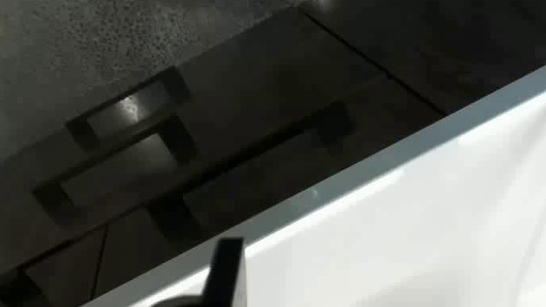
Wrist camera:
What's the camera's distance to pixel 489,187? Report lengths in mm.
483 millimeters
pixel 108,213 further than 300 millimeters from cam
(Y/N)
Y
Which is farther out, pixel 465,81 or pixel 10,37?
Pixel 10,37
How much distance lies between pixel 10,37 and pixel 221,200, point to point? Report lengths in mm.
849 millimeters
